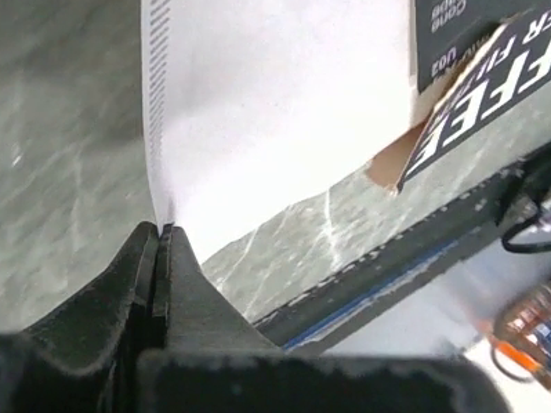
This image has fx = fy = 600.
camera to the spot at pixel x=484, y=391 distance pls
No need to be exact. 4 cm
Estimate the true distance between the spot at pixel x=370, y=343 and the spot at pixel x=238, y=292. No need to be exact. 27 cm
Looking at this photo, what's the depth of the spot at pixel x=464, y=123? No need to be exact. 21 cm
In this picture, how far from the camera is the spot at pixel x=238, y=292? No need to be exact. 32 cm
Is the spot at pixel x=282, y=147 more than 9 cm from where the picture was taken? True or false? true
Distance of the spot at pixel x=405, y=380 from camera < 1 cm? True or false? false
